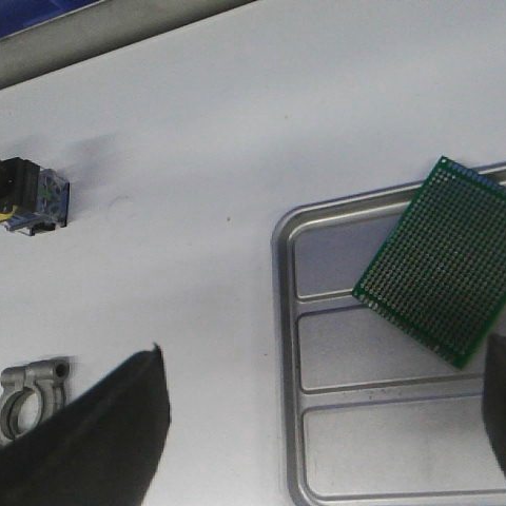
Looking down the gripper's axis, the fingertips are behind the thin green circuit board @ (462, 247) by 13 cm.
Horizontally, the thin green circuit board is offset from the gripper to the right.
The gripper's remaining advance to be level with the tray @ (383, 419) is 9 cm.
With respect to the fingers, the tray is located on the right.
